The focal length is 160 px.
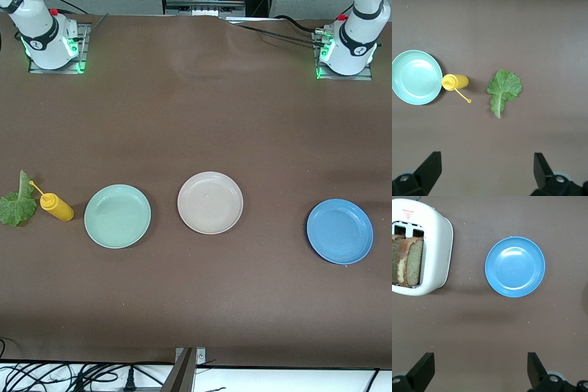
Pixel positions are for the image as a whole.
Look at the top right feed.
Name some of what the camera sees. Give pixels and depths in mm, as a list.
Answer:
- mint-green plate (415,77): 608 mm
- green lettuce leaf (503,87): 571 mm
- yellow squeeze bottle (455,82): 451 mm

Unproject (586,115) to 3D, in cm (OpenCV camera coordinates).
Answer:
(36.5, 6.7, 57.3)

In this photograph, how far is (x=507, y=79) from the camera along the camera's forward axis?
0.569 meters

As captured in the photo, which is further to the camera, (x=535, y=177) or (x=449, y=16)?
(x=449, y=16)

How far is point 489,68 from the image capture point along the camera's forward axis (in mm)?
584

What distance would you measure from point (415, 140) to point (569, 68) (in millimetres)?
661

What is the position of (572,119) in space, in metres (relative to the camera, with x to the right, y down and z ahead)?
(0.313, 0.083, 0.580)

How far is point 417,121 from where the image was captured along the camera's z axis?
0.640m

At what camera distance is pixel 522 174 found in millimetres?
631

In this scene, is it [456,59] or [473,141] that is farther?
[473,141]

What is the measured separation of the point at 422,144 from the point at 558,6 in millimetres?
727

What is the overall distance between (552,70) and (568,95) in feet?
0.371

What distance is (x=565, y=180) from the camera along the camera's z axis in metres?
0.100

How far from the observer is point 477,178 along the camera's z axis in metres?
0.652

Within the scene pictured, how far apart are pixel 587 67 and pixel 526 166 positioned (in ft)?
1.451

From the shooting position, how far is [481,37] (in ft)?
1.874

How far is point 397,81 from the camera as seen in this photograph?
610 millimetres

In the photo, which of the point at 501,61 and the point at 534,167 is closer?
the point at 534,167
